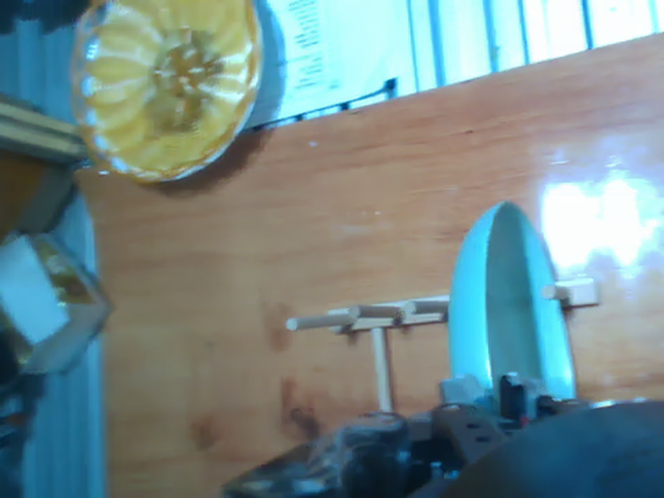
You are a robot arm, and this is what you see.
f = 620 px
Operator: Can you tell how far the surface at (641, 222) is from the camera (inches)?
Robot: 17.0 inches.
Operator: What's the as-the-crow-flies distance from the surface at (641, 222) to the surface at (230, 118) (inches)?
Robot: 13.6 inches.
Operator: How far does the surface at (97, 140) sit from the surface at (661, 360) (inches)?
Robot: 20.5 inches.
